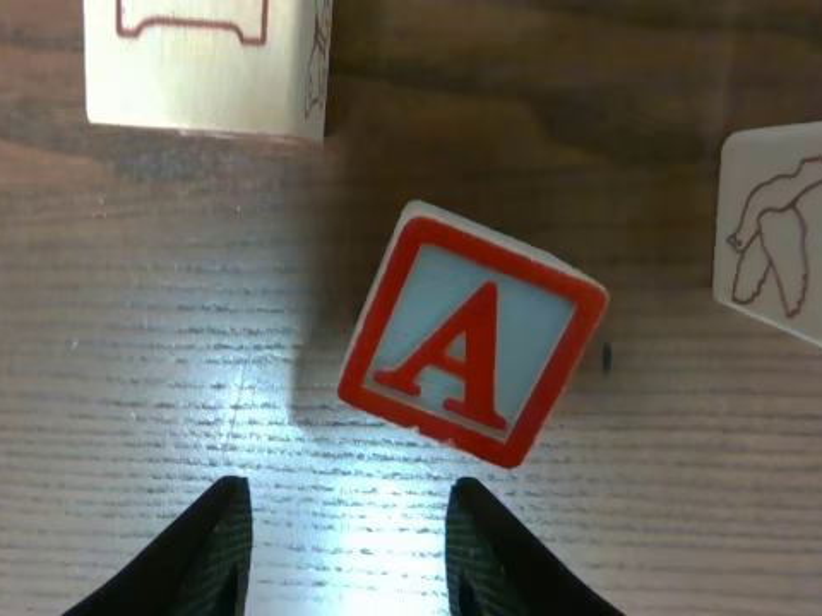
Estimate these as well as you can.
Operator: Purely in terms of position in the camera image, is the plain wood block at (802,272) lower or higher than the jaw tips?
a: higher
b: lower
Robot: a
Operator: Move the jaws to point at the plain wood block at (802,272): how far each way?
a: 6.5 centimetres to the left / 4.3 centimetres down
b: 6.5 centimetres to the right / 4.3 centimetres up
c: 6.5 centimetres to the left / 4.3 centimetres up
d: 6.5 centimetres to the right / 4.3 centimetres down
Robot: b
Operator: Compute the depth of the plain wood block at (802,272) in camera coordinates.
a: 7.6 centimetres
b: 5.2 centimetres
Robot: a
